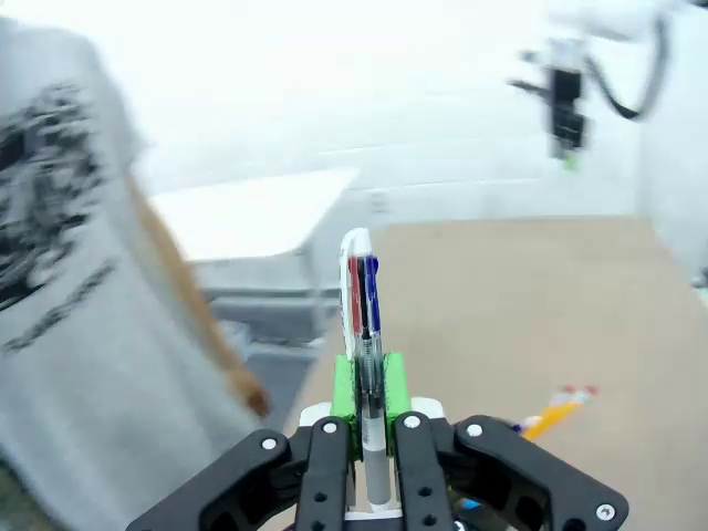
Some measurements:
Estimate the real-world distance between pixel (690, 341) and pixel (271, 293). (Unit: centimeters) It comes to 213.4 cm.
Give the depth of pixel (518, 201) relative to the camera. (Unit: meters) 1.667 m.
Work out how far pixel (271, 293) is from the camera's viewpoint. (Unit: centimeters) 231.7 cm from the camera.
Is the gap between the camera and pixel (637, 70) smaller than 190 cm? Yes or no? Yes
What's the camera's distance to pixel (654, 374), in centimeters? Somewhere near 38.1 cm.
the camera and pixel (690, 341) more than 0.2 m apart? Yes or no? Yes
